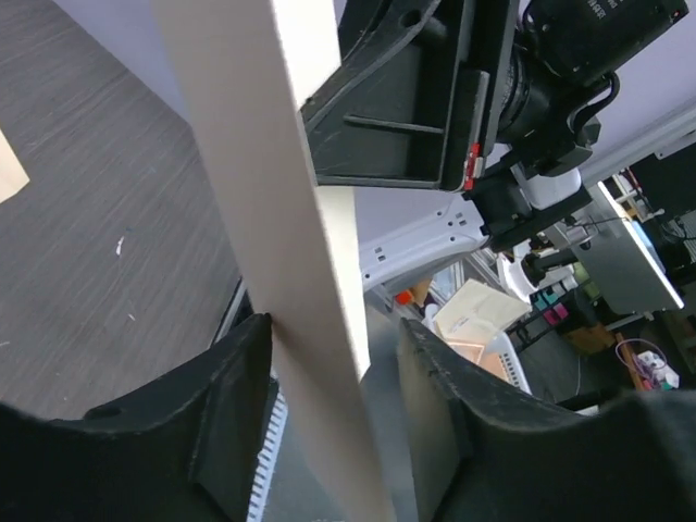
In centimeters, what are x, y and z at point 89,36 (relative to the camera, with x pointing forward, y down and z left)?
(66.7, -32.4, 37.3)

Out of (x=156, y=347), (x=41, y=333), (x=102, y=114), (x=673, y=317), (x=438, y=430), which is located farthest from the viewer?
(x=673, y=317)

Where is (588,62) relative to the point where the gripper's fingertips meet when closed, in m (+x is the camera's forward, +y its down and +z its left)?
(0.092, -0.120, -0.128)

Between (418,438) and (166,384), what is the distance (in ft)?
0.189

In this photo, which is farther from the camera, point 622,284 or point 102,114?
point 622,284

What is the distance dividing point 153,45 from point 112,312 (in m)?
0.427

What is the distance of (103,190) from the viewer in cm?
55.8

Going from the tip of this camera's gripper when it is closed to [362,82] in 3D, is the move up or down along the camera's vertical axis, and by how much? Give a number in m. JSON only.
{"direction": "up", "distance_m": 0.084}

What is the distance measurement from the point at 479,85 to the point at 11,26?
0.644 meters

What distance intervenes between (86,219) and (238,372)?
0.504 m

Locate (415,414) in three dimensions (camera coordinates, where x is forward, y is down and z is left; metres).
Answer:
(0.113, 0.037, -0.016)

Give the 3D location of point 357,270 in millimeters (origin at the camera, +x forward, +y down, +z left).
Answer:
(206, 4, -4)

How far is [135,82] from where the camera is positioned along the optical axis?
693 millimetres

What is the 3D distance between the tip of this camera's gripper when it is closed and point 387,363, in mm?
707

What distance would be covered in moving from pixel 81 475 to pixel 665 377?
315.2 centimetres

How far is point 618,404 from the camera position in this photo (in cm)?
3.9

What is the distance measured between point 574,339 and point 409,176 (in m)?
4.804

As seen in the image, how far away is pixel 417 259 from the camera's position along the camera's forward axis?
548 millimetres

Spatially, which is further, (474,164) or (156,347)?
(156,347)

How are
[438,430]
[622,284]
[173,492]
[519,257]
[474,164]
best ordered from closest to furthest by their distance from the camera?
[173,492] → [438,430] → [474,164] → [622,284] → [519,257]

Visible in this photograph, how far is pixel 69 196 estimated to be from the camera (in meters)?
0.520

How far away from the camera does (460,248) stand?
56.4cm

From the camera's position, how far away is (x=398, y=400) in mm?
805

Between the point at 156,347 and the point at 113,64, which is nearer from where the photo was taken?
the point at 156,347

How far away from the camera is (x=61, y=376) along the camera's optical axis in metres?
0.424

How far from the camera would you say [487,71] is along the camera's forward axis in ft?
0.645

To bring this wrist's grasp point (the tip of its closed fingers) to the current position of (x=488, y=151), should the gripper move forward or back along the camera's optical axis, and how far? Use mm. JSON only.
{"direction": "forward", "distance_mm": 58}
